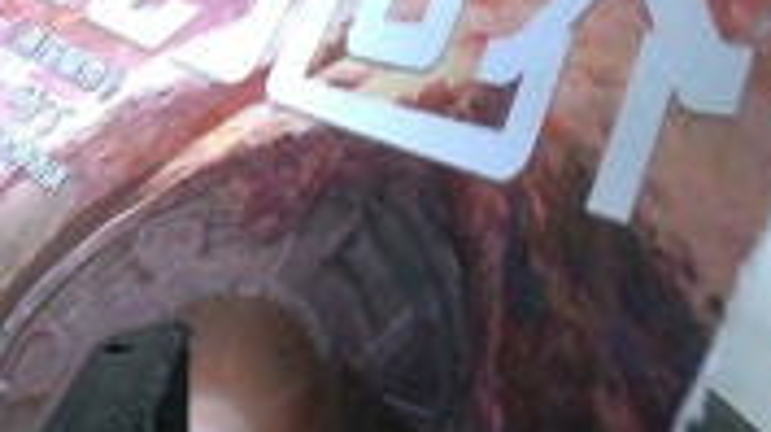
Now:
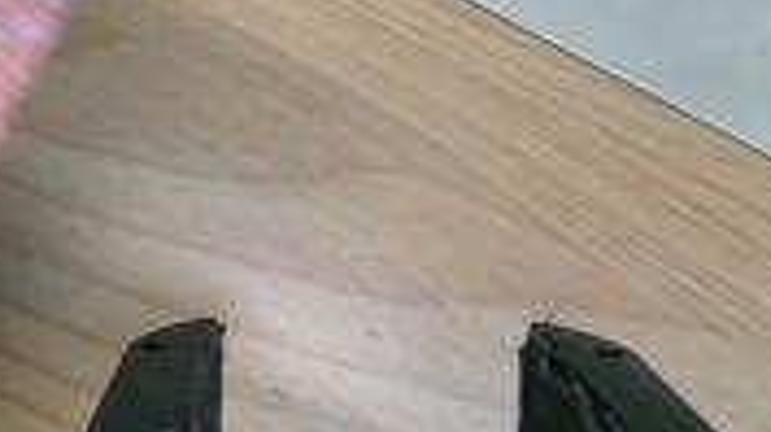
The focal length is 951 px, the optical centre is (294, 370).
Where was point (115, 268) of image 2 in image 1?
hidden
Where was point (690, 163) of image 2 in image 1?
out of view
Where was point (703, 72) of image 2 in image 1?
out of view
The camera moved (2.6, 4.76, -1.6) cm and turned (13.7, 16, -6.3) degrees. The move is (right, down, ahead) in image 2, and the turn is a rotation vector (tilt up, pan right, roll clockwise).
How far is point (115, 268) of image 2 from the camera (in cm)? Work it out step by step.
In image 1: hidden, so can't triangulate
Depth ≈ 14.6 cm
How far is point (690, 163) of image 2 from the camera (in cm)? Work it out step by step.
In image 1: out of view, so can't triangulate
Depth ≈ 15.1 cm
